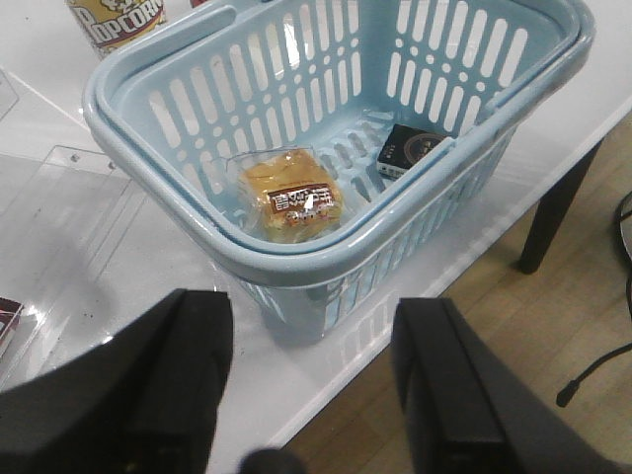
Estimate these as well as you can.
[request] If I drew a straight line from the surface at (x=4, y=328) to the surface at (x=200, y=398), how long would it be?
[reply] 0.394m
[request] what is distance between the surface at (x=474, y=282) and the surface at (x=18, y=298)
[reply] 1.102m
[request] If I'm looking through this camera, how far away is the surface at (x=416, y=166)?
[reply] 0.265m
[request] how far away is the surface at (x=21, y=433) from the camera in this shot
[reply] 0.064m
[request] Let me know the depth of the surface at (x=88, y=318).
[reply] 0.427m
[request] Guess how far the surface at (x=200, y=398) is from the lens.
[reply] 0.087m
